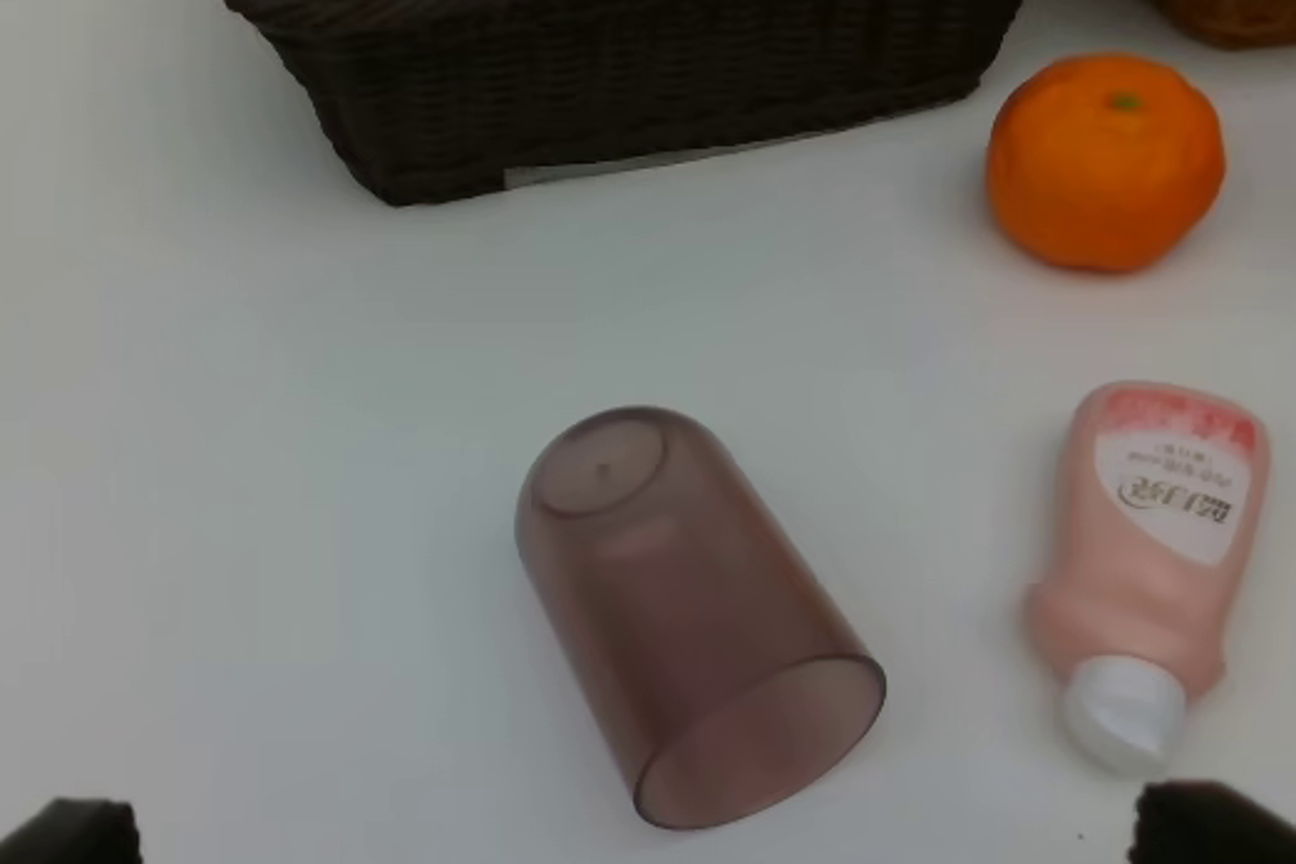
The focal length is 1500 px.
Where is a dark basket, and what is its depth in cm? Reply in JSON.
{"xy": [480, 23], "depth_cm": 43.8}
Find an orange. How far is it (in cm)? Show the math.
Location: (1108, 160)
Edges: (1106, 55), (1106, 269)
Apparent span = 269 - 55 = 214 px
Physical span ≈ 6.5 cm
Depth = focal length * physical span / apparent span = 1500 * 6.5 / 214 = 45.6 cm
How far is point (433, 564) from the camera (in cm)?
41.1
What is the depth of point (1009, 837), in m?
0.356
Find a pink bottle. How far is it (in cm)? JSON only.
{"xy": [1163, 463], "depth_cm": 37.7}
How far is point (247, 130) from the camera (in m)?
0.532
